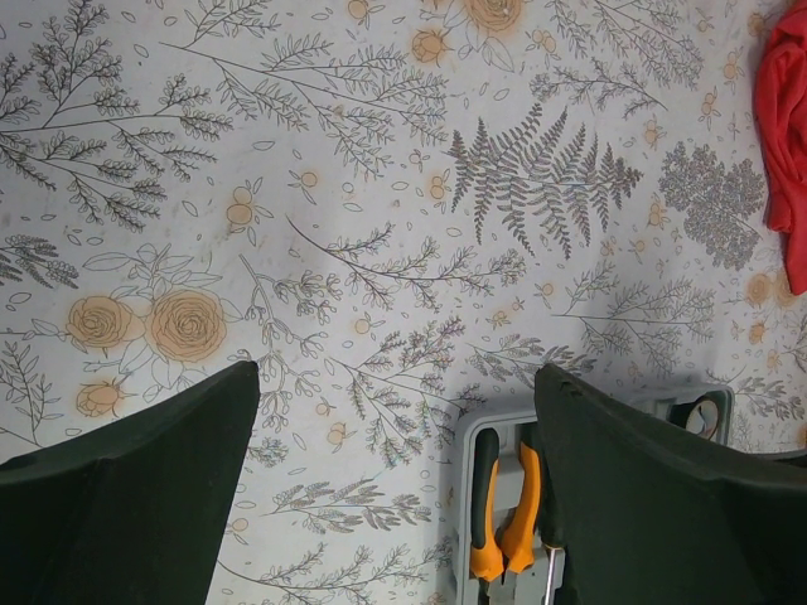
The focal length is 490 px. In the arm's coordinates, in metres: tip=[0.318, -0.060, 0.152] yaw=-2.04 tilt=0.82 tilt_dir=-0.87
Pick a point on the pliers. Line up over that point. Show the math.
Pliers: pixel (494, 560)
Spot straight below the gripper: (301, 311)
Offset right in the image ≈ 0.118 m
Offset up in the image ≈ -0.170 m
Image right, in the arm's axes = (cos(yaw), sin(yaw)) = (cos(-2.04), sin(-2.04)) = (-0.452, -0.892)
Image up, in the arm's axes = (-sin(yaw), cos(yaw)) = (0.892, -0.452)
Move = offset right × image right + offset up × image up = 0.118 × (-0.452, -0.892) + (-0.170) × (0.892, -0.452) = (-0.205, -0.028) m
Goal = tip + move = (0.318, -0.060) + (-0.205, -0.028) = (0.113, -0.088) m
Length of the move = √((-0.205)² + (-0.028)²) = 0.207 m
Lined up before the move (within 0.02 m)? 0.207 ≥ 0.02, so no
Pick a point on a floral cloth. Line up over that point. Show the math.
Floral cloth: pixel (405, 204)
Spot straight below the gripper: (301, 311)
Offset right in the image ≈ 0.063 m
Offset up in the image ≈ 0.061 m
Image right, in the arm's axes = (cos(yaw), sin(yaw)) = (cos(-2.04), sin(-2.04)) = (-0.452, -0.892)
Image up, in the arm's axes = (-sin(yaw), cos(yaw)) = (0.892, -0.452)
Move = offset right × image right + offset up × image up = 0.063 × (-0.452, -0.892) + 0.061 × (0.892, -0.452) = (0.026, -0.084) m
Goal = tip + move = (0.318, -0.060) + (0.026, -0.084) = (0.344, -0.144) m
Length of the move = √(0.026² + (-0.084)²) = 0.088 m
Lined up before the move (within 0.02 m)? 0.088 ≥ 0.02, so no
